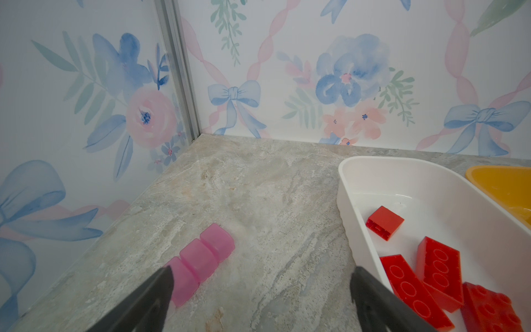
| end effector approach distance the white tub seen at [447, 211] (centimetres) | 14 |
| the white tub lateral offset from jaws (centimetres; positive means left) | -26 |
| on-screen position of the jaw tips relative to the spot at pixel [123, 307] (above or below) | above |
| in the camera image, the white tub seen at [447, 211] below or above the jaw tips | above |
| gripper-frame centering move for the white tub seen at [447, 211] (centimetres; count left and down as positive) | [-26, 8] |
